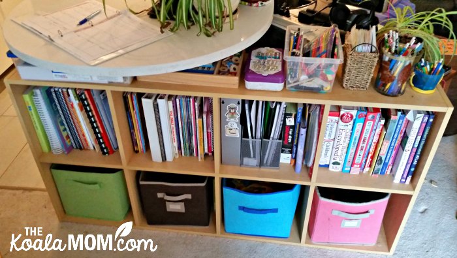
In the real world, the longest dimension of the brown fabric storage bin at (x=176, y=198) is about 0.26 m.
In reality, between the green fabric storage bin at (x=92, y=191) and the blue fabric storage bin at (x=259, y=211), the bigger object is the green fabric storage bin.
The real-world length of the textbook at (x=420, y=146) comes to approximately 0.24 m.
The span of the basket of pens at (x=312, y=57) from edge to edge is 0.18 m.
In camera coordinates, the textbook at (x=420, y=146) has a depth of 1.93 m.
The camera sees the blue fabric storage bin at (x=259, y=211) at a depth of 2.12 m.
